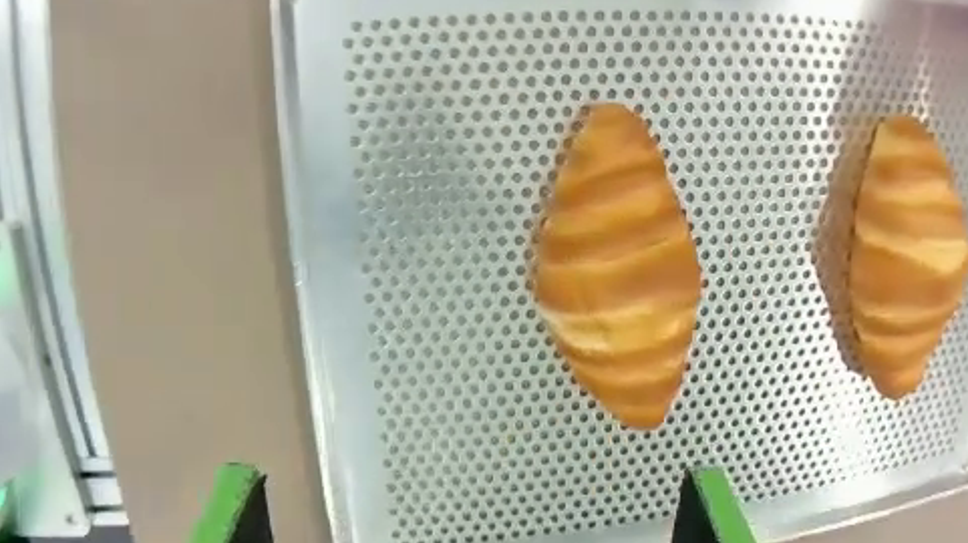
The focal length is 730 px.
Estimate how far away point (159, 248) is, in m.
0.311
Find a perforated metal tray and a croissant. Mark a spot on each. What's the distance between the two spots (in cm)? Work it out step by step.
Perforated metal tray: at (437, 75), depth ≈ 30.4 cm
Croissant: at (616, 270), depth ≈ 28.6 cm
Offset across the image ≈ 11.1 cm
Depth offset = 30.4 - 28.6 = 1.8 cm
Straight-line distance = sqrt(offset across the image^2 + depth offset^2) = sqrt(11.1^2 + 1.8^2) = 11.2 cm
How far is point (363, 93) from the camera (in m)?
0.308
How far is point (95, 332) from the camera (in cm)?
31.6
